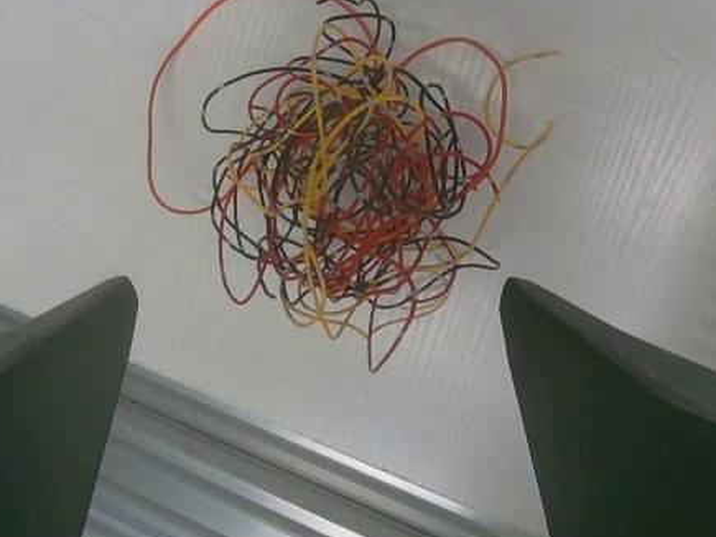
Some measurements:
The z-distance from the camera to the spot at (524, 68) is twenty-seven centimetres.
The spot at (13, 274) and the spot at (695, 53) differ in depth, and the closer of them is the spot at (695, 53).
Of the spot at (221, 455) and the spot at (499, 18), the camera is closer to the spot at (499, 18).
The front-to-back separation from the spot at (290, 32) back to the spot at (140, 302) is six centimetres.
